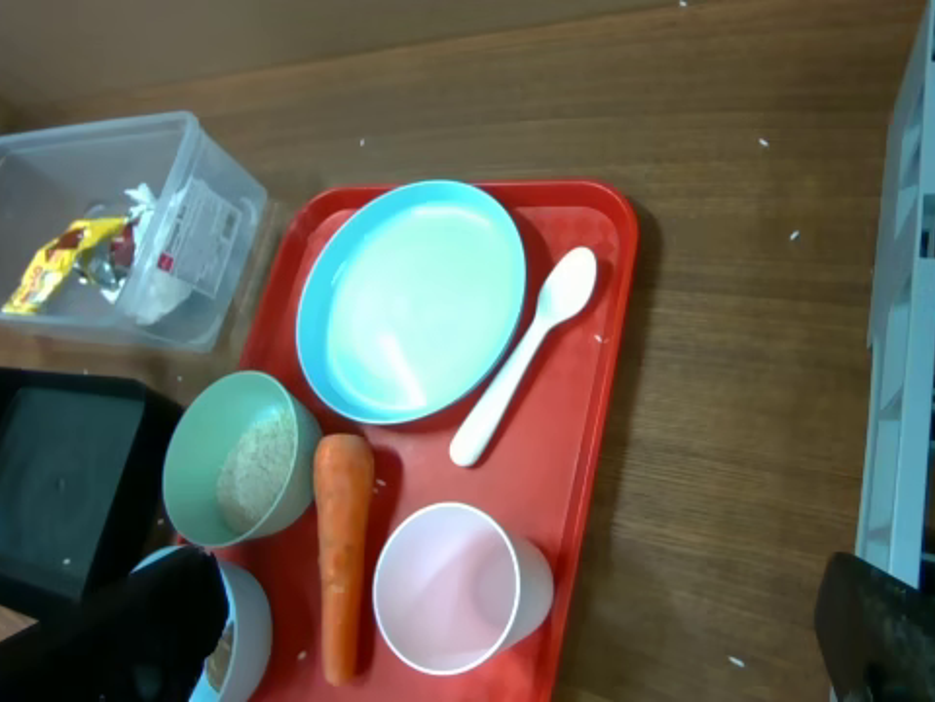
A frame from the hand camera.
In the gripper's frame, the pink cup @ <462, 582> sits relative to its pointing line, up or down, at 176 millimetres down.
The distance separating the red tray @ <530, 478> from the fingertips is 294 millimetres.
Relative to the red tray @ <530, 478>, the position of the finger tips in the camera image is lower.
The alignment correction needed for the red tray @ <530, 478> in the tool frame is 9 millimetres to the right and 161 millimetres down.
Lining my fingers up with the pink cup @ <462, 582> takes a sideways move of 28 millimetres to the left.
